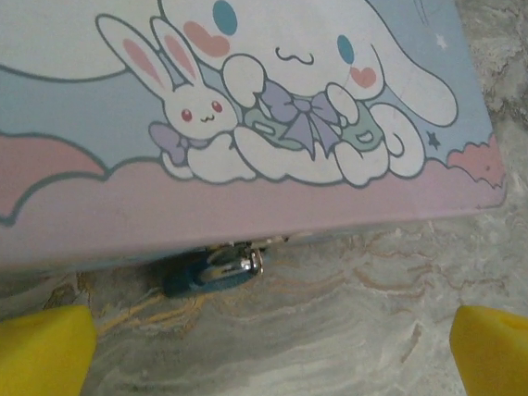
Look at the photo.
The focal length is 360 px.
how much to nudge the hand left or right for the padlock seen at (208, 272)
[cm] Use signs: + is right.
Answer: -1.8
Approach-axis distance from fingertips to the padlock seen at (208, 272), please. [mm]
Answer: 14
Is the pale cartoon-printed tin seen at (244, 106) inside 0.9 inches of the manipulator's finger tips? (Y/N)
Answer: N
